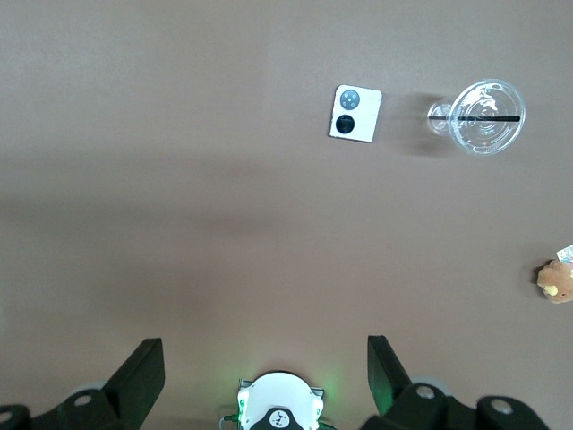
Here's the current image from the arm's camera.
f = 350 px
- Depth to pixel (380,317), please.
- 69.9 cm.
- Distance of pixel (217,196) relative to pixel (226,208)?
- 2.8 cm.
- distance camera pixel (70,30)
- 57.3 cm.
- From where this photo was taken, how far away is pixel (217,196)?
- 64.3 cm.
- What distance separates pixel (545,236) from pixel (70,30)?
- 91.3 cm.
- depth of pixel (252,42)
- 56.7 cm.
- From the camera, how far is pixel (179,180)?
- 63.7 cm.
